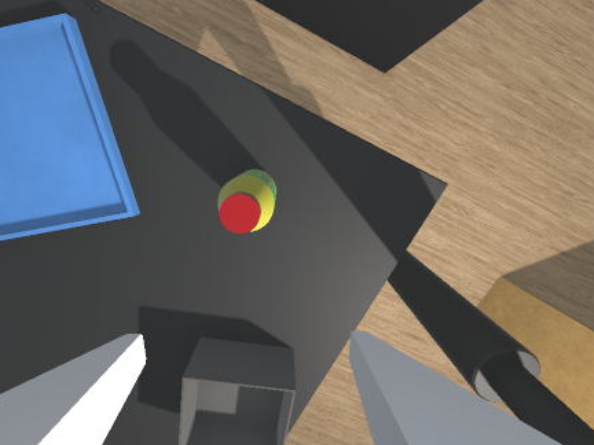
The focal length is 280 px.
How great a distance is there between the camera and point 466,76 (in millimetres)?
968

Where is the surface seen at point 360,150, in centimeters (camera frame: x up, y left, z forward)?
(7.9, -7.0, 31.6)

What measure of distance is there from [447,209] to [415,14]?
0.688 metres

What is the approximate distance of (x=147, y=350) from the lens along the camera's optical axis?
1.208ft

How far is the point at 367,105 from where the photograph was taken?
0.973 meters

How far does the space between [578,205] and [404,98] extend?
2.566ft

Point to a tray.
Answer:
(29, 138)

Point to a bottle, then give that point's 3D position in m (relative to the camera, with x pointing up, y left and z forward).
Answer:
(245, 206), at (0.011, 0.038, 0.205)

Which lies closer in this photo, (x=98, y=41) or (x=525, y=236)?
(x=98, y=41)

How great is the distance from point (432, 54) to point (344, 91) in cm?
29.9

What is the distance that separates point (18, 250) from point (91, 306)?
108mm

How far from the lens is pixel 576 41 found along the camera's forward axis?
3.152 ft

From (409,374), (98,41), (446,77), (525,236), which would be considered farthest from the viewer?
(525,236)

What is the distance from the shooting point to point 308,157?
0.315 m

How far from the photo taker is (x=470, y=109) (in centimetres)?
99.5

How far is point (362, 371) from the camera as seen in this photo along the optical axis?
0.249ft

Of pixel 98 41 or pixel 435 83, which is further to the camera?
pixel 435 83

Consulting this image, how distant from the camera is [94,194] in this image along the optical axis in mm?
310

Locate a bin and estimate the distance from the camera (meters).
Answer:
(233, 412), 0.397 meters

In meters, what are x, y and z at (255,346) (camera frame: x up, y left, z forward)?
(-0.167, 0.057, 0.367)
